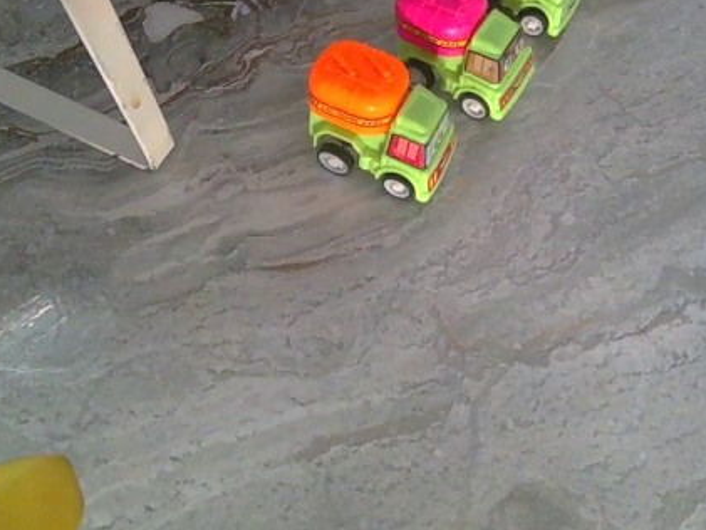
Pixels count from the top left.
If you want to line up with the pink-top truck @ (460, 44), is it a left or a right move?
right

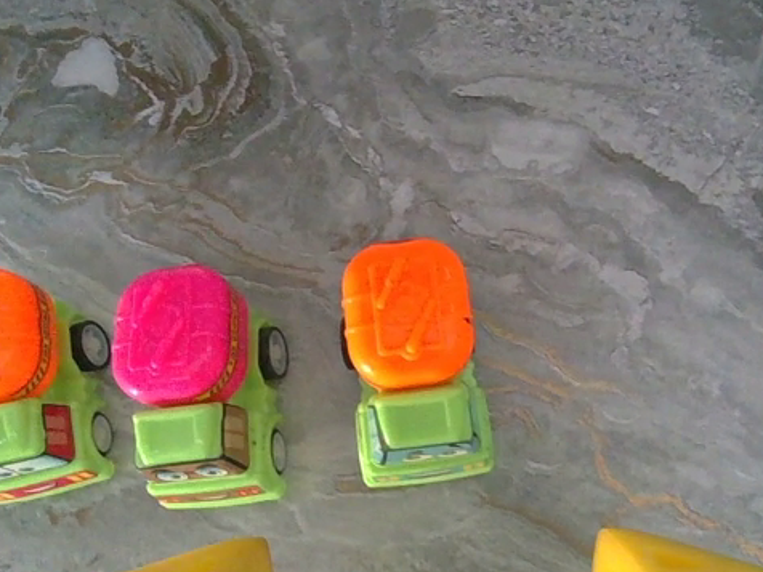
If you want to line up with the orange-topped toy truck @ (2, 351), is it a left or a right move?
left

